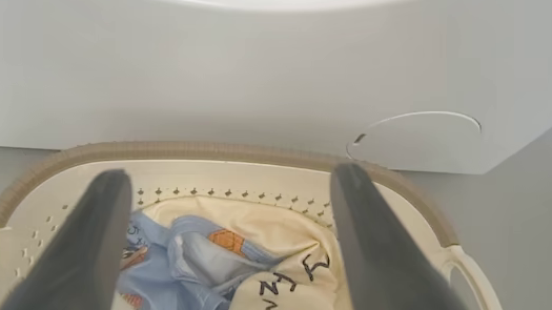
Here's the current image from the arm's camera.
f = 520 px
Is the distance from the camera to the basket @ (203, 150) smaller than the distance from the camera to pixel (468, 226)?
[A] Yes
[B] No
[A] Yes
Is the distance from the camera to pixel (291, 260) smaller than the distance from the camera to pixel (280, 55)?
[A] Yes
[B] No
[B] No
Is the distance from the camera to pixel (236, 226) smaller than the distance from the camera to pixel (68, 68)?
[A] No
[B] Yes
[A] No
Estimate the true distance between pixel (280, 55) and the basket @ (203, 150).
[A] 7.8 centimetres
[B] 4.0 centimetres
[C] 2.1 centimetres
[A] 7.8 centimetres
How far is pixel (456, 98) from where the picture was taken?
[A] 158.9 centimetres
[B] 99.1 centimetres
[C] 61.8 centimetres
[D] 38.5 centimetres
[D] 38.5 centimetres
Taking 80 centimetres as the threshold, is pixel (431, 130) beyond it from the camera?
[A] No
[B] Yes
[A] No
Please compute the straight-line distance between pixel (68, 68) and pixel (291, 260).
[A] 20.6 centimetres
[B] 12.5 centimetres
[A] 20.6 centimetres
